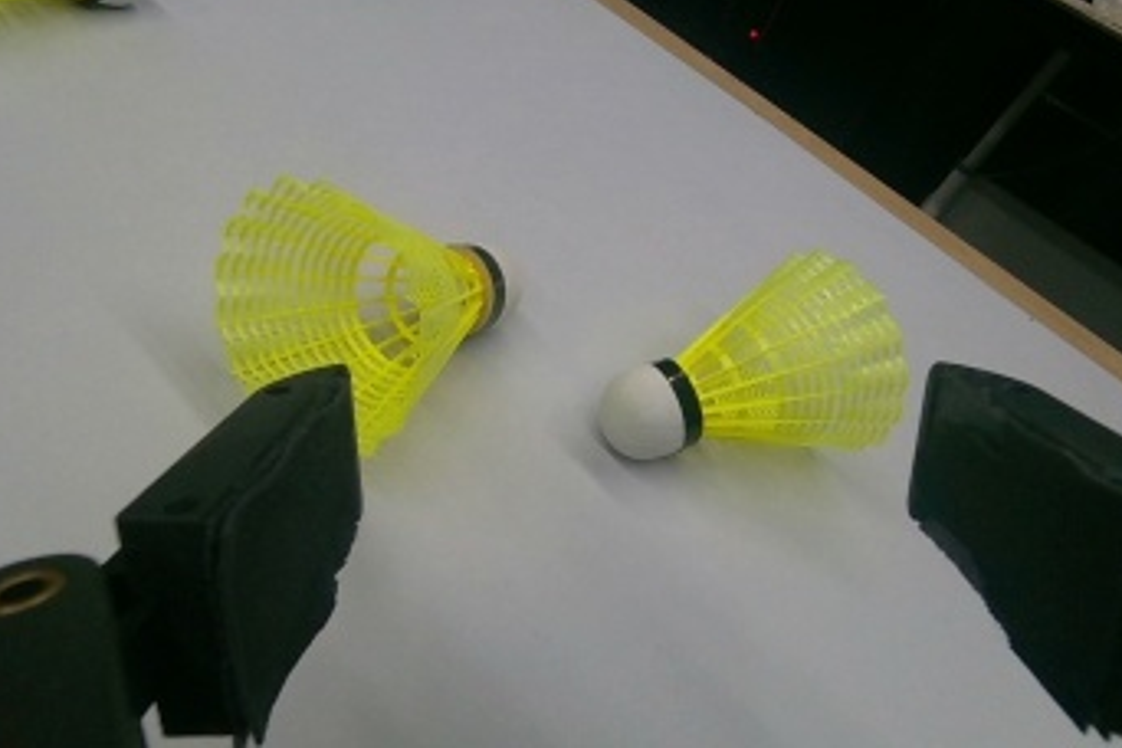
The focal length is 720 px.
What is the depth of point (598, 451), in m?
0.206
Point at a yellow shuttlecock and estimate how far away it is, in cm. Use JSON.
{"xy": [346, 290], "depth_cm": 19.0}
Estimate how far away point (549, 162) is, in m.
0.313
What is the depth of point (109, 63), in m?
0.250
